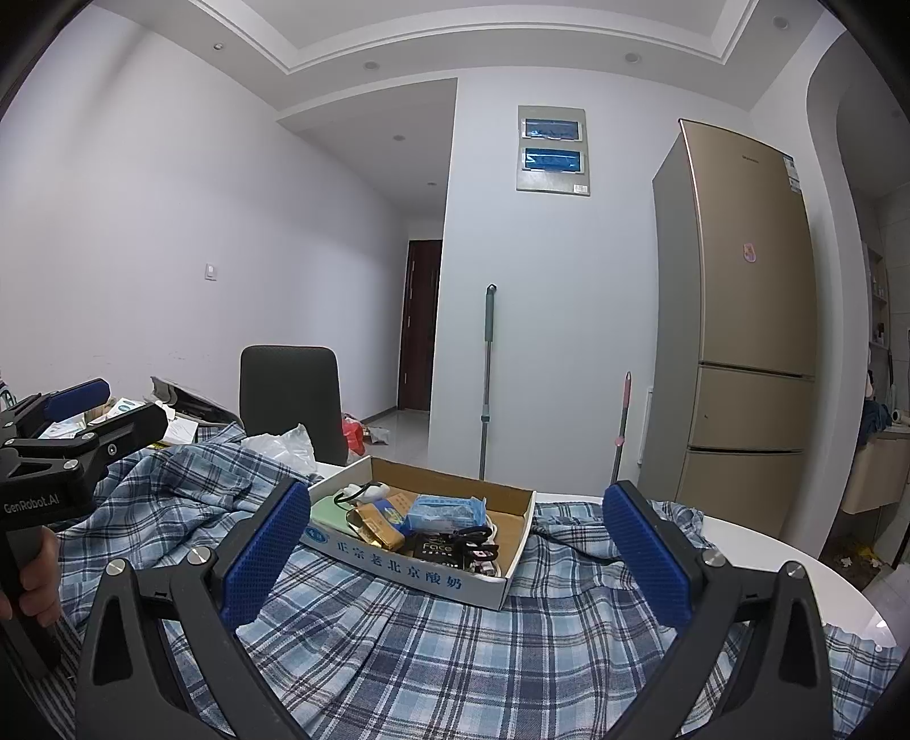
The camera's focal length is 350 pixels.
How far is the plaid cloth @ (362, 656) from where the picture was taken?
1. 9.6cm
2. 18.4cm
2. 18.4cm
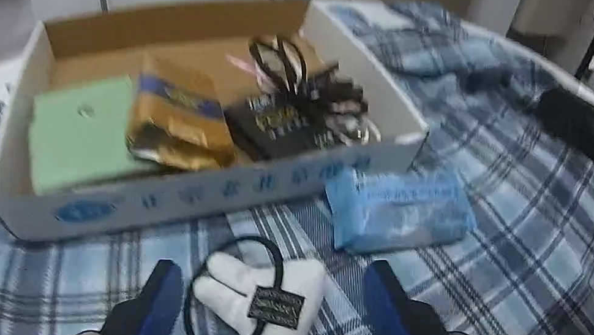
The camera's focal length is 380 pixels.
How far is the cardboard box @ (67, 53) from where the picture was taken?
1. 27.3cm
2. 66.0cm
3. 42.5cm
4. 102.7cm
1. 27.3cm
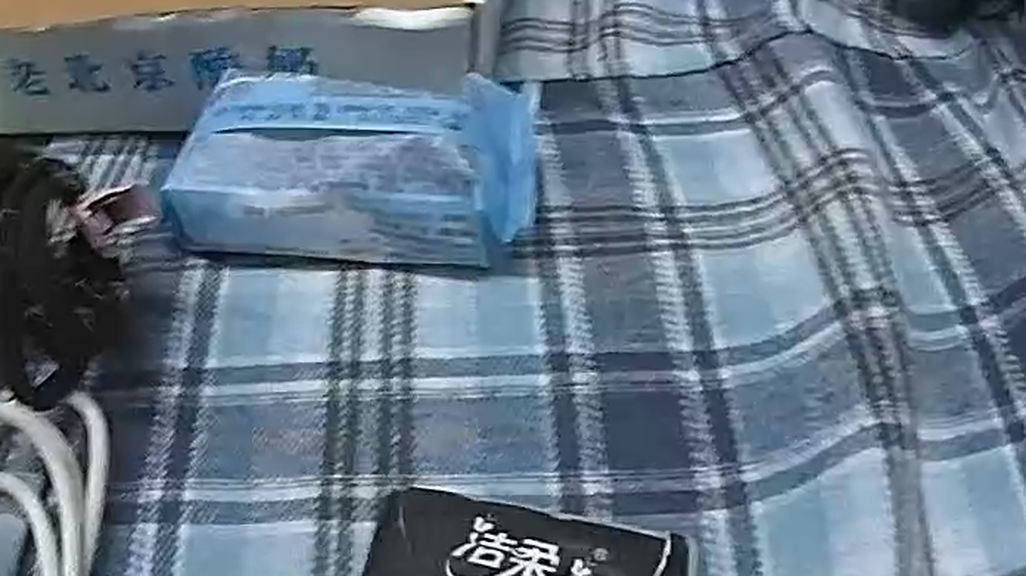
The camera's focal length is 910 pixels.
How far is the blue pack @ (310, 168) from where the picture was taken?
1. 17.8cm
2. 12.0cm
1. 17.8cm
